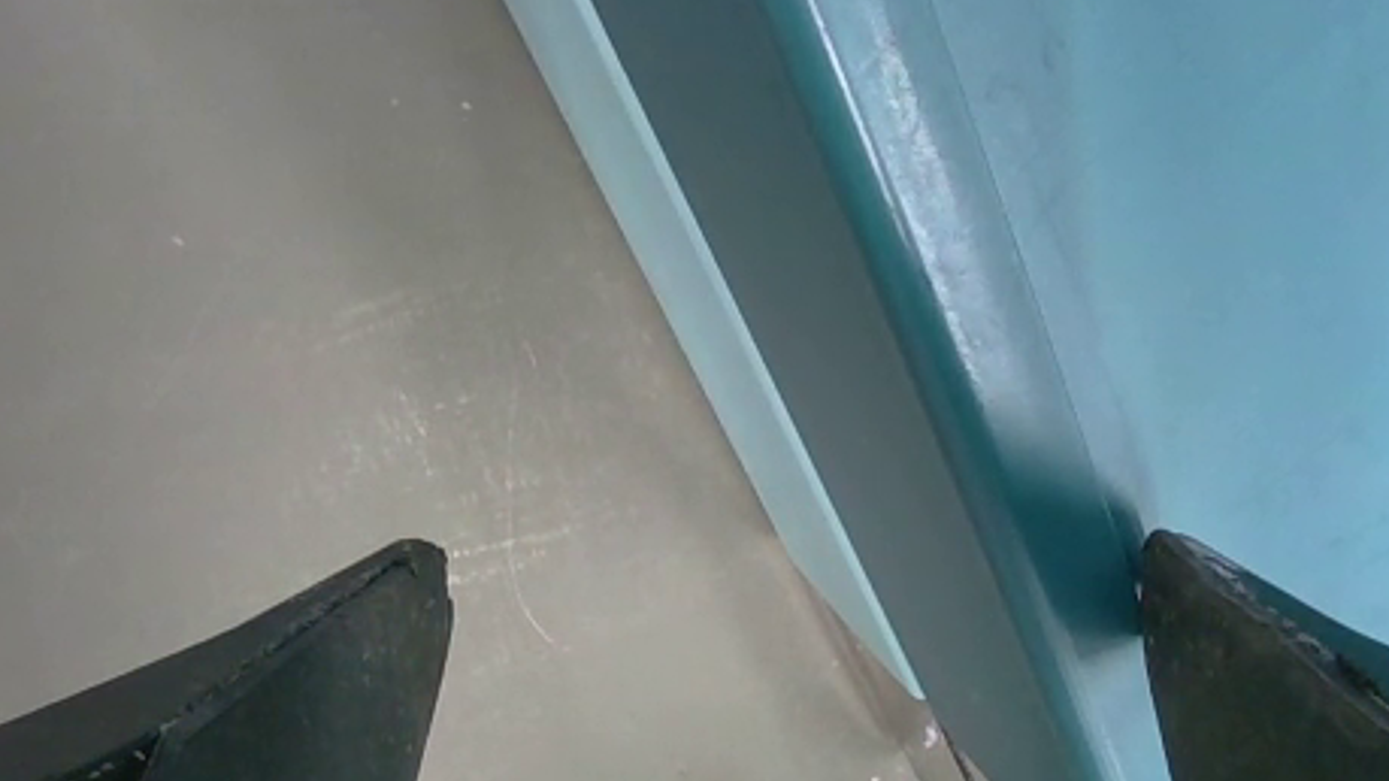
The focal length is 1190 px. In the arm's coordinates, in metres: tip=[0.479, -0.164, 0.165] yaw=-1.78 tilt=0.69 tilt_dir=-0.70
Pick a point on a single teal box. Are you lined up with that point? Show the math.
Single teal box: pixel (1248, 140)
Spot straight below the gripper: (568, 342)
Gap right in the picture ~ 0.051 m
Gap up in the picture ~ 0.053 m
Picture right, in the arm's axes = (cos(yaw), sin(yaw)) = (cos(-1.78), sin(-1.78)) = (-0.208, -0.978)
Picture up, in the arm's axes = (-sin(yaw), cos(yaw)) = (0.978, -0.208)
Move = gap right * picture right + gap up * picture up = 0.051 * (-0.208, -0.978) + 0.053 * (0.978, -0.208) = (0.041, -0.061) m
New position = tip + move = (0.479, -0.164) + (0.041, -0.061) = (0.520, -0.225) m
Length of the move = sqrt(0.041**2 + (-0.061)**2) = 0.073 m
Lined up (within 0.02 m)? 0.073 >= 0.02, so no
